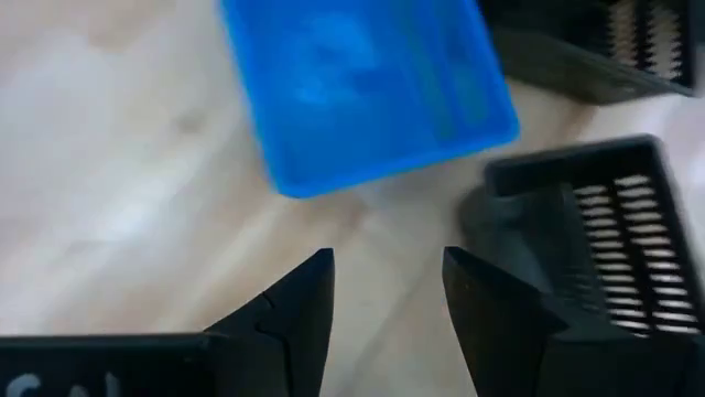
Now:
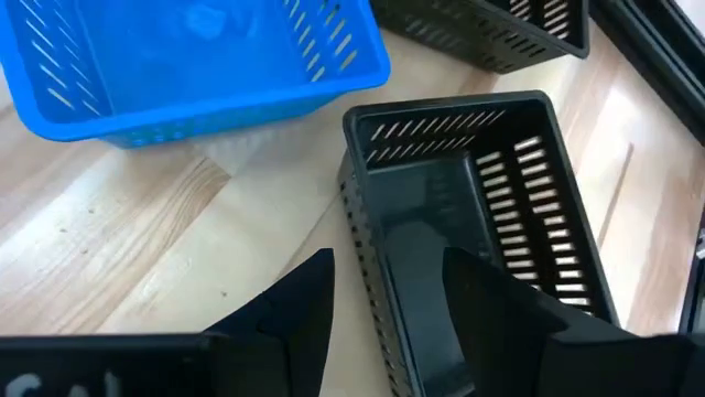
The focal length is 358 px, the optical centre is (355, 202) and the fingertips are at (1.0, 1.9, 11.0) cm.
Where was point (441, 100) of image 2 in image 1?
[563, 150]
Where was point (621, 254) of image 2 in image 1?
out of view
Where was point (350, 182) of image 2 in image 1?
[475, 215]
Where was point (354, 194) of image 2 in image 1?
[477, 226]
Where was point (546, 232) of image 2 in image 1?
[651, 263]
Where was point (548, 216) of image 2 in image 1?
[653, 249]
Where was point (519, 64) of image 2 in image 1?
[621, 98]
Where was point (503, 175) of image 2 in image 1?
[605, 207]
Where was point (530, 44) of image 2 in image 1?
[635, 84]
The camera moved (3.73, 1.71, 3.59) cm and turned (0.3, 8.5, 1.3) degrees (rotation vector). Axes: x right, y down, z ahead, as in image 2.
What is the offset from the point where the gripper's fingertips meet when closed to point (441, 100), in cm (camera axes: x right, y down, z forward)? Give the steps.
Same point in image 1: (563, 150)
Lens distortion: small
Corrected for the turn = (563, 150) rotated by (-0.3, -8.5, -1.3) degrees = (496, 152)
Disparity in x = 496 − 441 = 55 px
Pixels from centre = 496 − 355 = 141 px
Depth = (focal length × move right − pixels from centre × move ahead) / disparity = (358 × 3.73 − 141 × 3.59) / 55 = (1335.34 − 506.19) / 55 = 829.15 / 55 = 15.1 cm
Right of the camera = (x − centre x) × depth / focal length = (441 − 355) × 15.1 / 358 = 3.6 cm
Down from the camera = (y − centre y) × depth / focal length = (100 − 202) × 15.1 / 358 = -4.3 cm
Offset = (right, down, depth) − fingertips = (3.6, -4.3, 15.1) − (1.0, 1.9, 11.0) = (2.6, -6.2, 4.1) cm
Between the fingers? no
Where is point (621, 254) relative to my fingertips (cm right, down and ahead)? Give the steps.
Same point in image 1: out of view, so can't triangulate
Estimated depth ≈ 27.3 cm
Right of the camera ≈ 20.6 cm
Down from the camera ≈ 4.0 cm
Offset = (right, down, depth) − fingertips = (20.6, 4.0, 27.3) − (1.0, 1.9, 11.0) = (19.6, 2.1, 16.3) cm
Between the fingers? no
